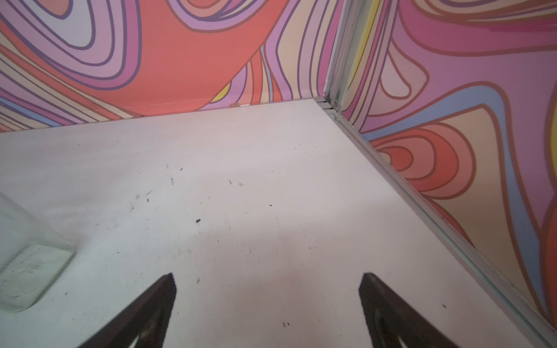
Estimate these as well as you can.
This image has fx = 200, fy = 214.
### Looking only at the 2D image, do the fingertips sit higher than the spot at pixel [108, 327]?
yes

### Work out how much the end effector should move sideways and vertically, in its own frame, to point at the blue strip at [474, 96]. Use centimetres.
right 23.2, up 6.2

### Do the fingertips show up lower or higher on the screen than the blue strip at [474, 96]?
lower

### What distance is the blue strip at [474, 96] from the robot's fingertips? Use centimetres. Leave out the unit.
29.7

